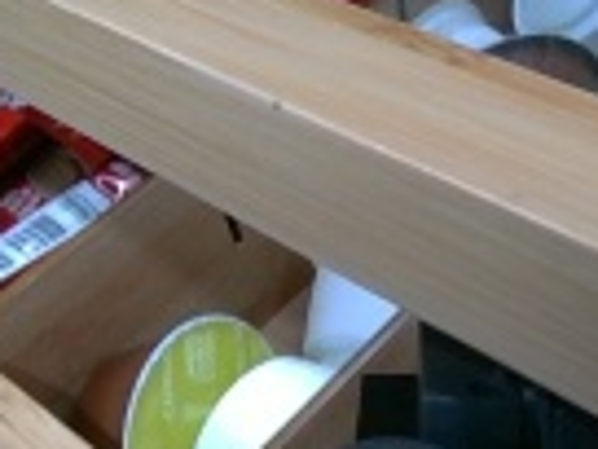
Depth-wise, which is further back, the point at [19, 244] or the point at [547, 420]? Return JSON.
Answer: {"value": "point at [19, 244]"}
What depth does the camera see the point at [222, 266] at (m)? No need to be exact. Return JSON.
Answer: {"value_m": 0.24}
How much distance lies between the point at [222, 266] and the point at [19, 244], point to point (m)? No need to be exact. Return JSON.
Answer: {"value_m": 0.05}
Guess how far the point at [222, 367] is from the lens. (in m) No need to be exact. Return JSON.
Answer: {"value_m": 0.21}
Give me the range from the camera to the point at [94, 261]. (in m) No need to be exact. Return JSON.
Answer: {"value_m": 0.21}
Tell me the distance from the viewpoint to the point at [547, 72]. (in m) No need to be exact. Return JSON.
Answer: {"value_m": 0.23}
